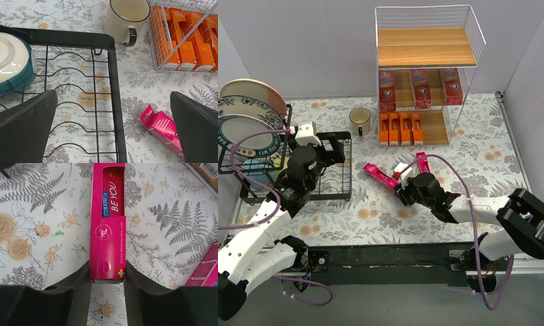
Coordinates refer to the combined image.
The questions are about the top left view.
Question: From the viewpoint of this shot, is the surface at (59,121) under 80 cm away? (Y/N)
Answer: Y

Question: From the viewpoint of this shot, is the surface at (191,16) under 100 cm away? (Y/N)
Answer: Y

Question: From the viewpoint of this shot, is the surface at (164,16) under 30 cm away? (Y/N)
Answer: N

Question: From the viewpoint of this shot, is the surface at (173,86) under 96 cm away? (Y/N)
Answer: Y

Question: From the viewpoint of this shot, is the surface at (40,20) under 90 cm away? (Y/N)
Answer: Y

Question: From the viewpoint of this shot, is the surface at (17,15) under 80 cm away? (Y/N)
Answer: Y

